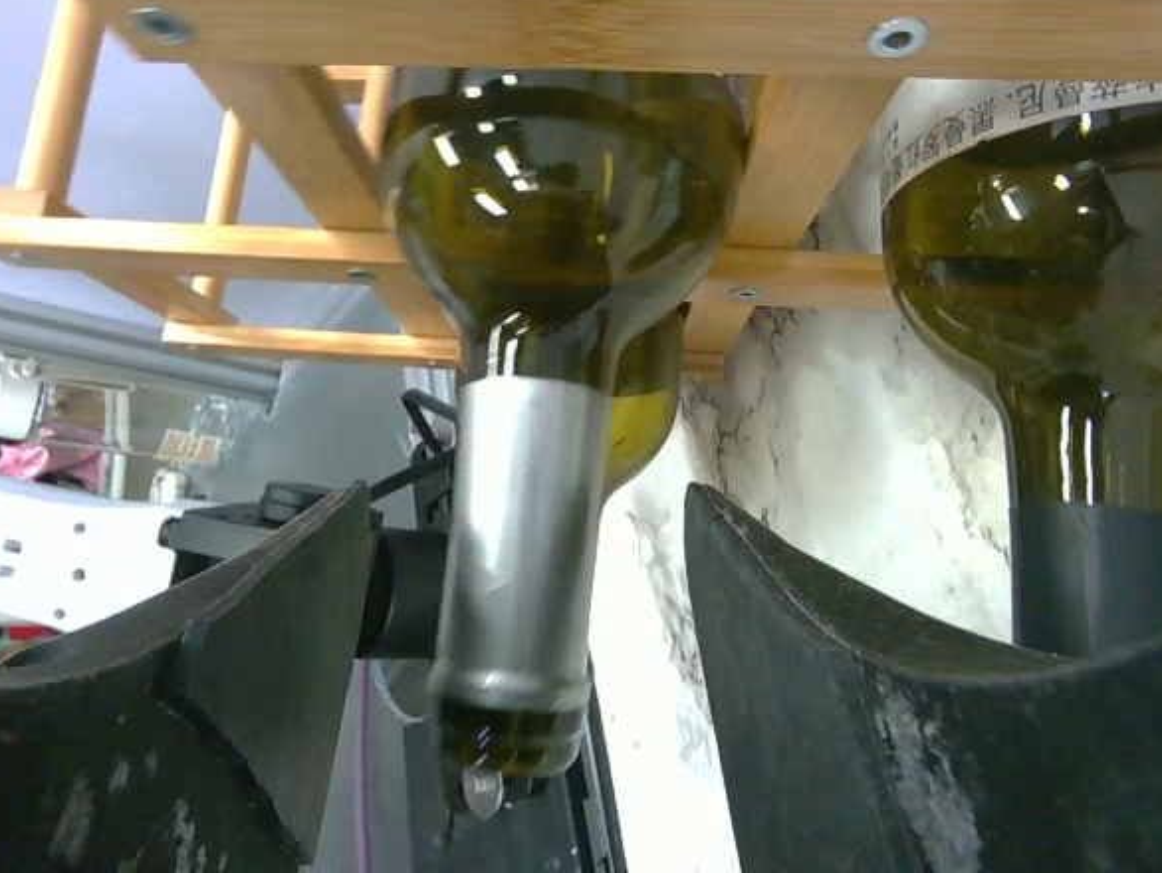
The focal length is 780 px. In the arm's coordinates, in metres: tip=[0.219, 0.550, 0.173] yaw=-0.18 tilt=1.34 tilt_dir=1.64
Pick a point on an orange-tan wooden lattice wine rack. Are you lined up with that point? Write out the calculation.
Orange-tan wooden lattice wine rack: pixel (784, 4)
Spot straight below the gripper: (892, 576)
Gap right in the image ≈ 0.078 m (measured parallel to the ground, though from here the point appears left of the landing spot)
Gap up in the image ≈ 0.047 m
Image right, in the arm's axes = (cos(yaw), sin(yaw)) = (cos(-0.18), sin(-0.18)) = (0.984, -0.179)
Image up, in the arm's axes = (-sin(yaw), cos(yaw)) = (0.179, 0.984)
Move = gap right * image right + gap up * image up = 0.078 * (0.984, -0.179) + 0.047 * (0.179, 0.984) = (0.085, 0.032) m
New position = tip + move = (0.219, 0.550) + (0.085, 0.032) = (0.304, 0.582) m
Distance to move = sqrt(0.085^2 + 0.032^2) = 0.091 m
Lined up (within 0.02 m)? 0.091 >= 0.02, so no
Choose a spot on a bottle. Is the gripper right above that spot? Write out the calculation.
Bottle: pixel (1032, 193)
Spot straight below the gripper: (892, 576)
Gap right in the image ≈ 0.086 m
Gap up in the image ≈ 0.044 m
Image right, in the arm's axes = (cos(yaw), sin(yaw)) = (cos(-0.18), sin(-0.18)) = (0.984, -0.179)
Image up, in the arm's axes = (-sin(yaw), cos(yaw)) = (0.179, 0.984)
Move = gap right * image right + gap up * image up = 0.086 * (0.984, -0.179) + 0.044 * (0.179, 0.984) = (0.092, 0.028) m
New position = tip + move = (0.219, 0.550) + (0.092, 0.028) = (0.311, 0.578) m
Distance to move = sqrt(0.092^2 + 0.028^2) = 0.096 m
Lined up (within 0.02 m)? 0.096 >= 0.02, so no
